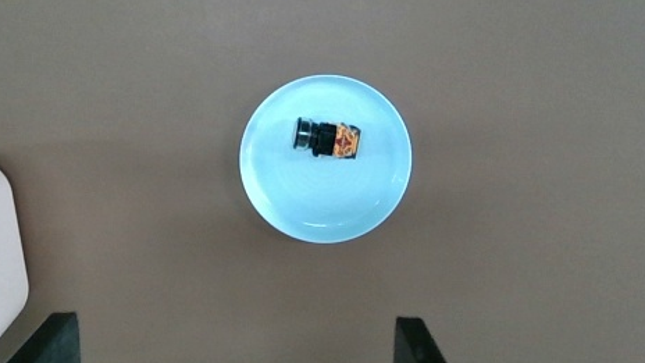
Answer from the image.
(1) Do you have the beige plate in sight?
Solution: no
